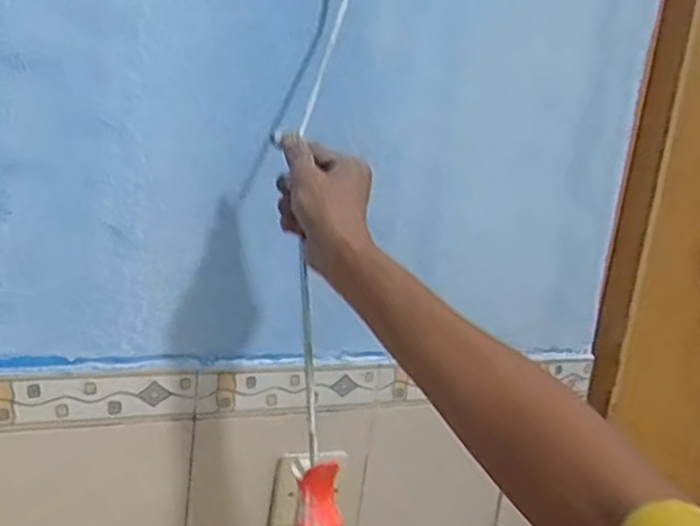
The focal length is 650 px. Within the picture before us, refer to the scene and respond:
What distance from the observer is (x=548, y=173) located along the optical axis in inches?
29.60

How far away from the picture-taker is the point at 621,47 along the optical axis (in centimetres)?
74.8

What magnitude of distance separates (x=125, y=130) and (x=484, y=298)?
434 millimetres

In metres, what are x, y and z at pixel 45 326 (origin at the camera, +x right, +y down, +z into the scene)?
(-0.259, 0.053, 0.526)

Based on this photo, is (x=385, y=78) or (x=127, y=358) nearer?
(x=127, y=358)

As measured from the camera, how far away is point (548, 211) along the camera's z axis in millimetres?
768

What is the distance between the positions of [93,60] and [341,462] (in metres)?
0.45

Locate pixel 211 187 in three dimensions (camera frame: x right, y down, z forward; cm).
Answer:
(-12.7, -6.8, 58.4)

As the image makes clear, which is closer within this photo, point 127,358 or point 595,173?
point 127,358

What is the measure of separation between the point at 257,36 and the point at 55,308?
0.29 metres

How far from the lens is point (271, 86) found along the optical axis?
0.59 meters

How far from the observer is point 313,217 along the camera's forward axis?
0.45 meters

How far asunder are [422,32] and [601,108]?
0.23 m

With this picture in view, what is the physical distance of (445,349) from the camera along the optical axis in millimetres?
425

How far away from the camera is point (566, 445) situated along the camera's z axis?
39.5cm

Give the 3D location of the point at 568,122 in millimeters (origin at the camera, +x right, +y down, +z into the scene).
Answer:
(231, -149, 744)

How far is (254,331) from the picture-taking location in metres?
0.63

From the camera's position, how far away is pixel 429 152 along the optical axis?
68.9 cm

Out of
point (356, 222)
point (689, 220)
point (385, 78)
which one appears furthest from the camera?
point (689, 220)

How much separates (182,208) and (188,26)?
0.506ft

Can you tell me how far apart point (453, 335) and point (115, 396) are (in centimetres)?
31.4

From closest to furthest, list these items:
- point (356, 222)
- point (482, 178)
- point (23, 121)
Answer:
point (356, 222) < point (23, 121) < point (482, 178)

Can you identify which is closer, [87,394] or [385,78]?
[87,394]
